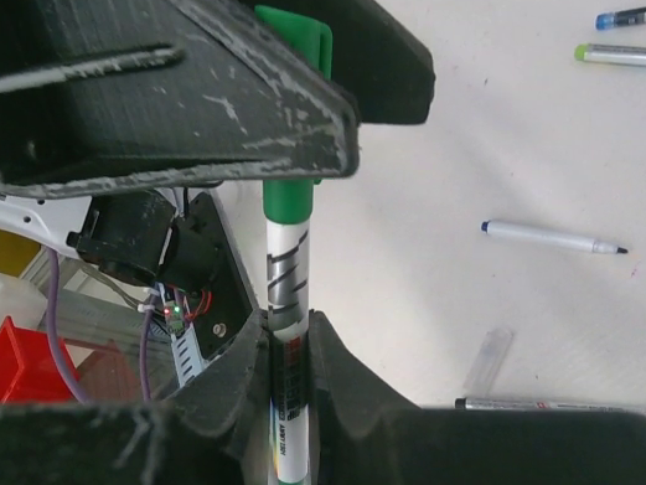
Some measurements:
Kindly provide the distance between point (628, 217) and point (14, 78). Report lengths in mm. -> Roughly 319 mm
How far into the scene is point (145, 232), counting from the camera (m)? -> Roughly 0.41 m
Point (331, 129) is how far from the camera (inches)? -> Roughly 3 in
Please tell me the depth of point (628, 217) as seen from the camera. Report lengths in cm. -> Roughly 30 cm
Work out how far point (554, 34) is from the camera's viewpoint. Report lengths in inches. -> Roughly 15 in
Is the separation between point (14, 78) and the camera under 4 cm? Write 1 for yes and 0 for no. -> 0
